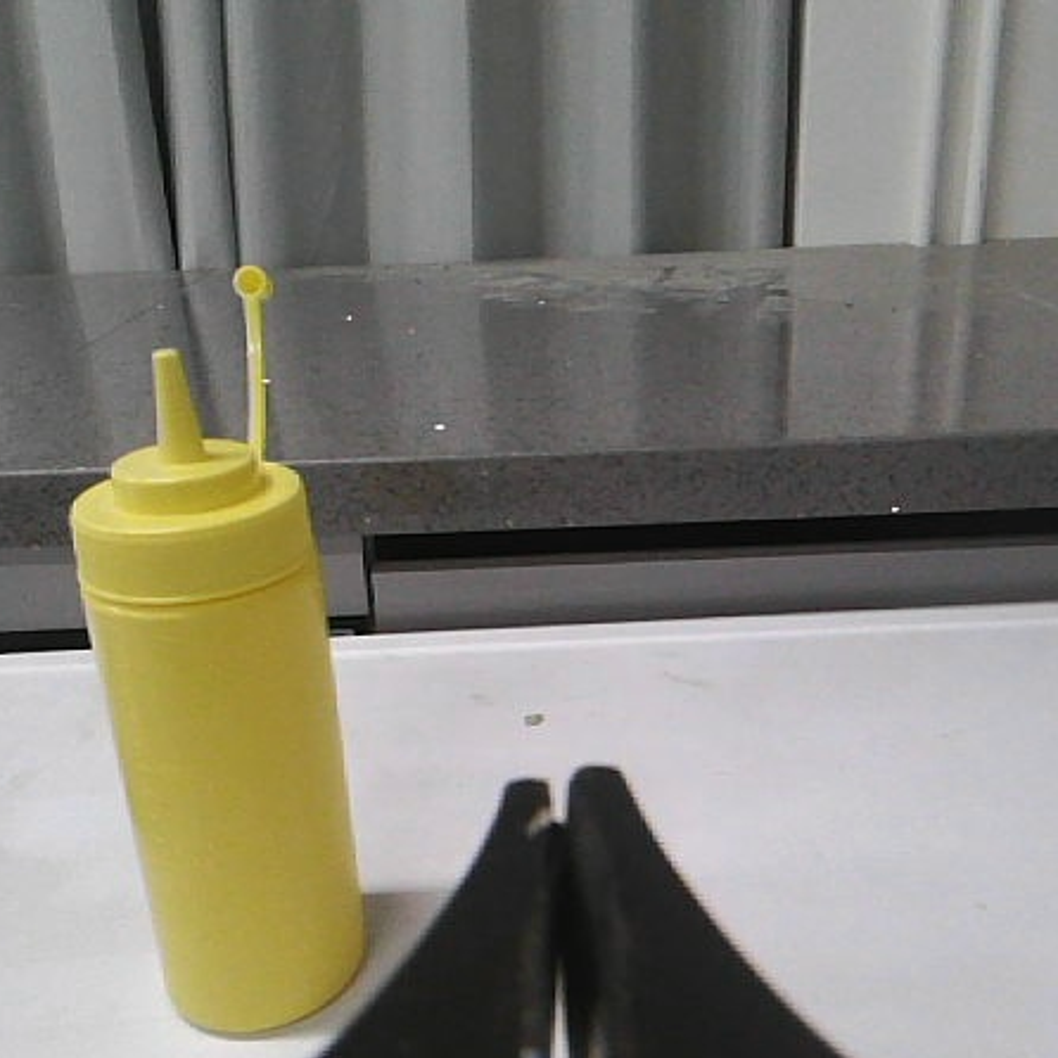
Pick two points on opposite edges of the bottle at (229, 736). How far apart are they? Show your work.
Actual size ≈ 20.3 cm
Edge pixels: (159, 351), (283, 1028)
Apparent size = √((283 − 159)² + (1028 − 351)²) = 688 px
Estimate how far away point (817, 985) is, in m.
0.37
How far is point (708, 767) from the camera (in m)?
0.48
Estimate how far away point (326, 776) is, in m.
0.34
